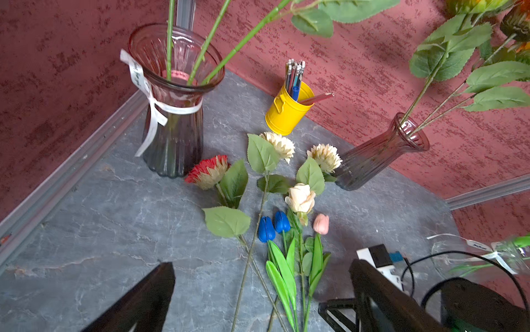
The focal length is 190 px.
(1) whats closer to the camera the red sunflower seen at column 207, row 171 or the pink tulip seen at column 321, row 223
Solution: the red sunflower
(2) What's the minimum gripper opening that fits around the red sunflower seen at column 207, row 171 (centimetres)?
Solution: approx. 4.7 cm
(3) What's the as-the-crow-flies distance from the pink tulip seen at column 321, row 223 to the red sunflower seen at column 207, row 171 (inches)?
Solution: approx. 10.8 in
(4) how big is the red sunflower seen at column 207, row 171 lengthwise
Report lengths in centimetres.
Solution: approx. 6.7 cm
